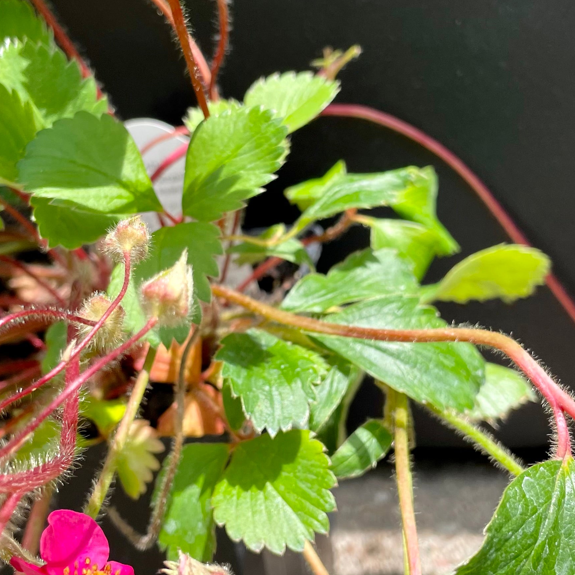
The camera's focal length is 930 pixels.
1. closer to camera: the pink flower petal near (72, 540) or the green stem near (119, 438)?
The pink flower petal is the nearer one.
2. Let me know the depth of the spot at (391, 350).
Maybe 22.2 centimetres.
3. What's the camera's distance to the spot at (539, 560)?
Roughly 17.2 centimetres from the viewpoint.
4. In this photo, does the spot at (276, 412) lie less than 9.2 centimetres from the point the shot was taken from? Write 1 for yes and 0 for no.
0
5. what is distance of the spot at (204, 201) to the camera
Looks like 21.0 centimetres.
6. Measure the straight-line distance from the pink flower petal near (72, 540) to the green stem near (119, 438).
About 3.9 centimetres, straight-line.
